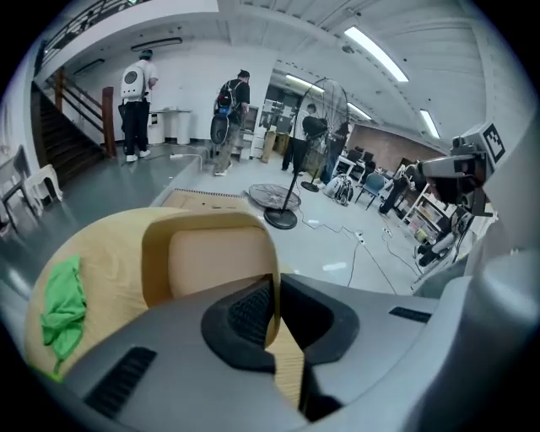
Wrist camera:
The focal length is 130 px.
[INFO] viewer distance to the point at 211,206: 45.5 in
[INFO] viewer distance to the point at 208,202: 47.0 in
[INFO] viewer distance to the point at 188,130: 86.1 in
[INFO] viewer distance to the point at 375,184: 95.0 in
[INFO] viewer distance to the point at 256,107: 95.9 in
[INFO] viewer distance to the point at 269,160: 139.4 in
